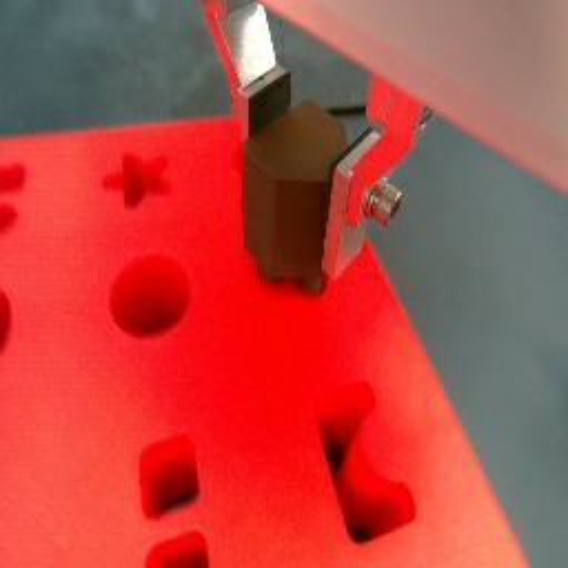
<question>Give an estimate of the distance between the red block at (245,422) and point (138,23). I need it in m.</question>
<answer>I'd say 0.274 meters.</answer>
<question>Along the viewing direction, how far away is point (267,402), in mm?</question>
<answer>The depth is 135 millimeters.</answer>
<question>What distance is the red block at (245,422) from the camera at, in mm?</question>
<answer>130 millimeters.</answer>
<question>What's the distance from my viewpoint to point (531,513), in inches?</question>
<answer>That's 6.8 inches.</answer>
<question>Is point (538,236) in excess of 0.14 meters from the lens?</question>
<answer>yes</answer>
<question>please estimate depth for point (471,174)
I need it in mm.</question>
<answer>It's about 320 millimeters away.</answer>
